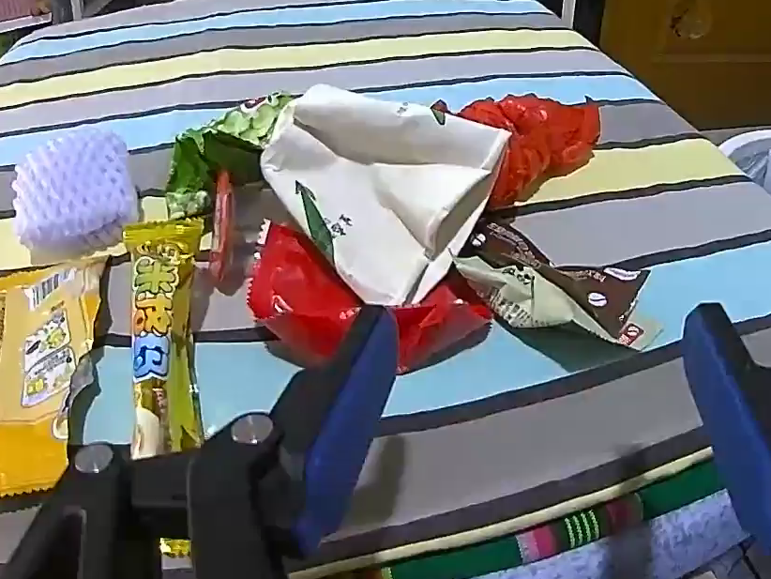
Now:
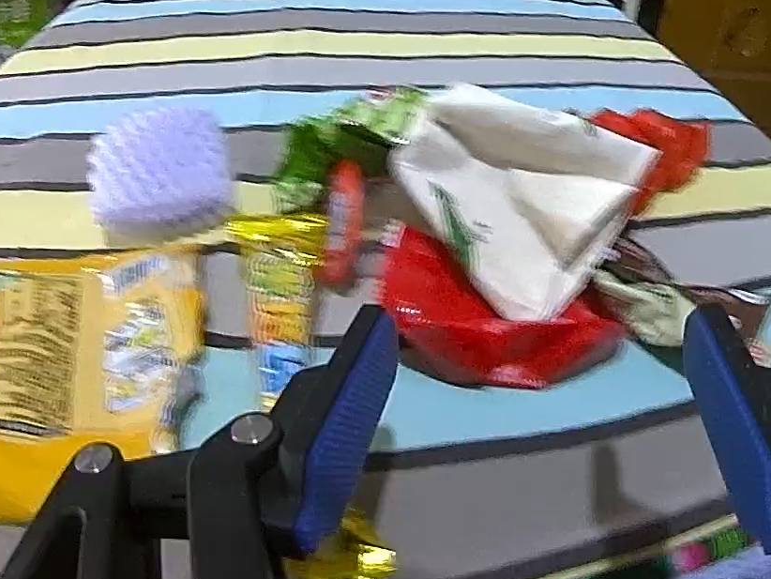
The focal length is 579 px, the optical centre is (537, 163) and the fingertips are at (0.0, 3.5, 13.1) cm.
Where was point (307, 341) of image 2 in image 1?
[174, 332]
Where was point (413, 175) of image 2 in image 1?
[277, 177]
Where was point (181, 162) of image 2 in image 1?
[88, 183]
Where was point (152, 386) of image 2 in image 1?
[55, 381]
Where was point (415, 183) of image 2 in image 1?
[280, 183]
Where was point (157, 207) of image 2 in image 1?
[70, 225]
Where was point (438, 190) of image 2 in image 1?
[302, 188]
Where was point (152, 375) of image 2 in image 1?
[56, 372]
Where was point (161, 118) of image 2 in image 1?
[70, 145]
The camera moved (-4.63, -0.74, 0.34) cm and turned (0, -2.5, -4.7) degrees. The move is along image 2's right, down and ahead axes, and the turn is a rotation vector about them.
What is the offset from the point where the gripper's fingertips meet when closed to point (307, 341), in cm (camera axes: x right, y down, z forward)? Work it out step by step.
In image 1: (174, 332)
Lens distortion: too large to triangulate
Depth by eye ≈ 15.7 cm
Right of the camera ≈ -6.9 cm
Down from the camera ≈ 5.3 cm
Offset = (right, down, depth) - fingertips = (-6.9, 5.3, 15.7) - (0.0, 3.5, 13.1) = (-6.9, 1.8, 2.6) cm
Between the fingers? no
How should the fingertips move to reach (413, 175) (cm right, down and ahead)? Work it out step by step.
In image 1: (277, 177)
Lens distortion: too large to triangulate
Depth by eye ≈ 20.9 cm
Right of the camera = (x - centre x) × depth / focal length = (413 - 537) × 20.9 / 579 = -4.5 cm
Down from the camera = (y - centre y) × depth / focal length = (175 - 163) × 20.9 / 579 = 0.4 cm
Offset = (right, down, depth) - fingertips = (-4.5, 0.4, 20.9) - (0.0, 3.5, 13.1) = (-4.5, -3.1, 7.8) cm
Between the fingers? no
